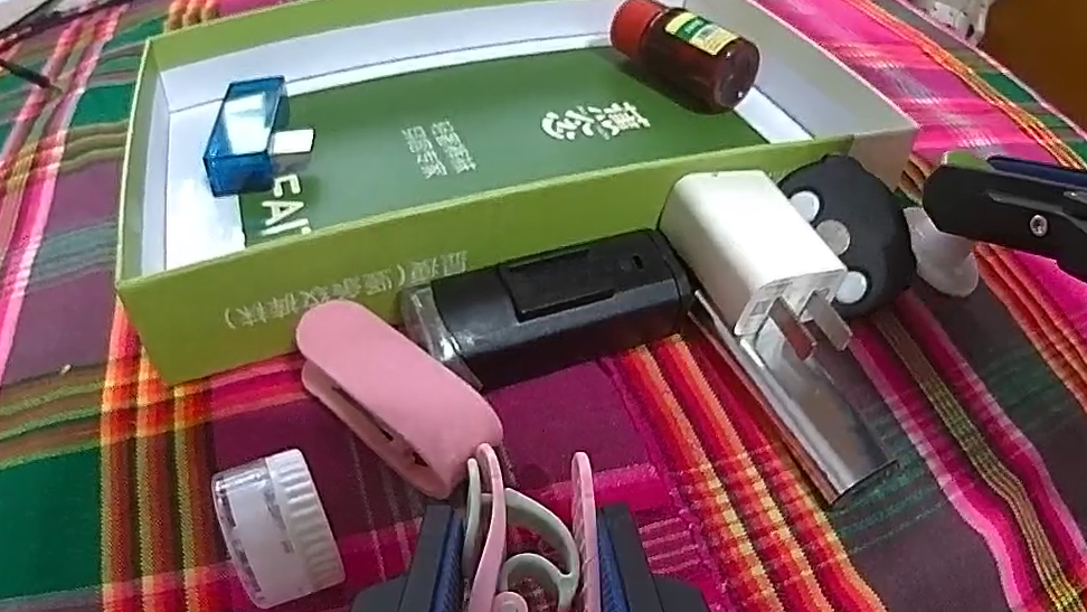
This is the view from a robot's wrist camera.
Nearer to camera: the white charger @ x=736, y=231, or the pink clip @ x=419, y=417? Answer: The pink clip is the nearer one.
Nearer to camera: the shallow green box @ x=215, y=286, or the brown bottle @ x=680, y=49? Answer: The shallow green box is the nearer one.
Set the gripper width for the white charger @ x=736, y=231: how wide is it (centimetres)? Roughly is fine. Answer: roughly 5 cm
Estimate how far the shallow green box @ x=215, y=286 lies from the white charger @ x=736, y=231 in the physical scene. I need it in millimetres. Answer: Roughly 120 mm.
